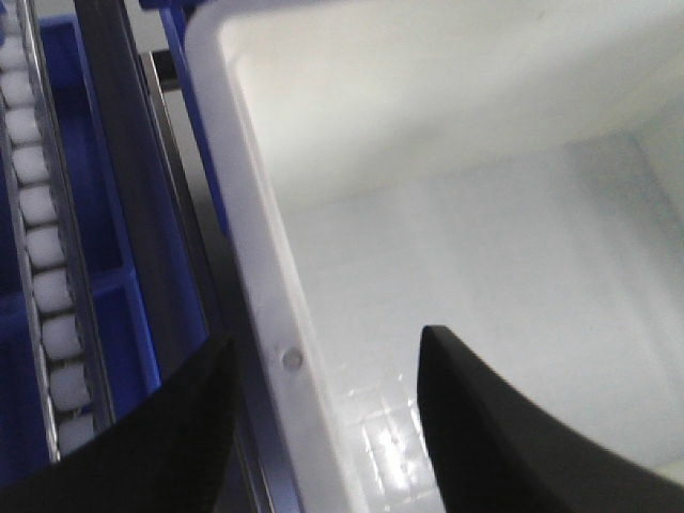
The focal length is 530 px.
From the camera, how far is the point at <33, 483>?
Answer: 63 mm or so.
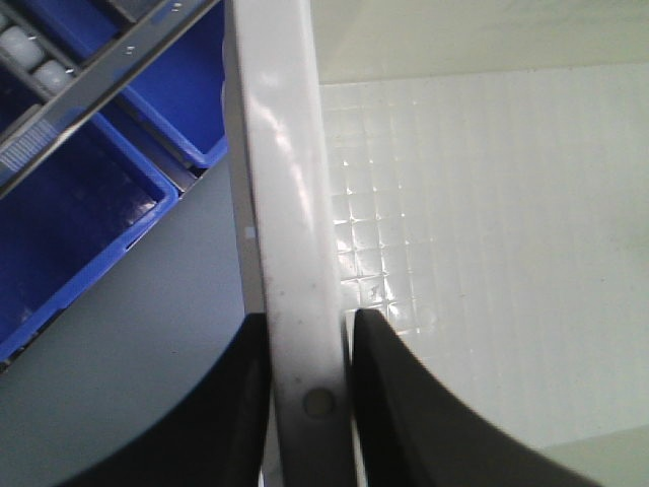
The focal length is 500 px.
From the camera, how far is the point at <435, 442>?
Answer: 69 mm or so.
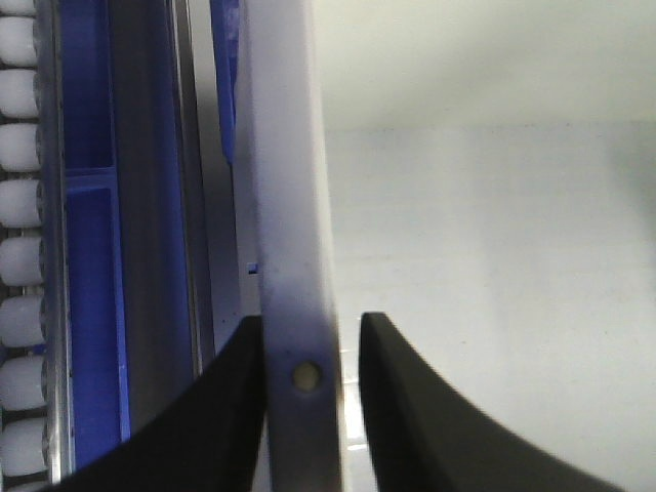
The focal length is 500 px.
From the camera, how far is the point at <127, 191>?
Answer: 310 mm or so.
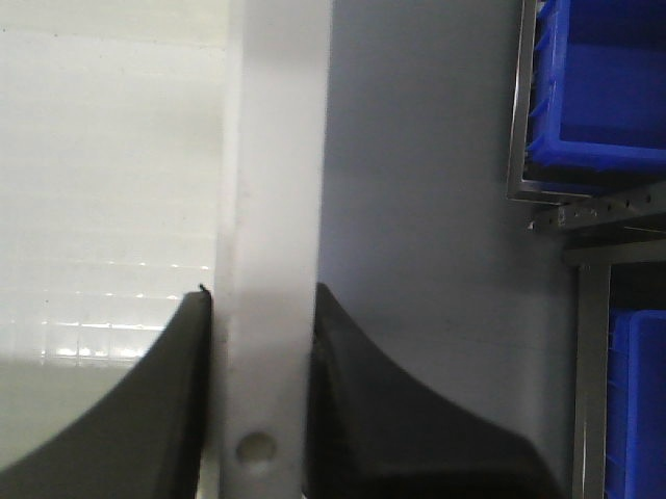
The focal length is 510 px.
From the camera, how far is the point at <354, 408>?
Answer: 69 mm or so.
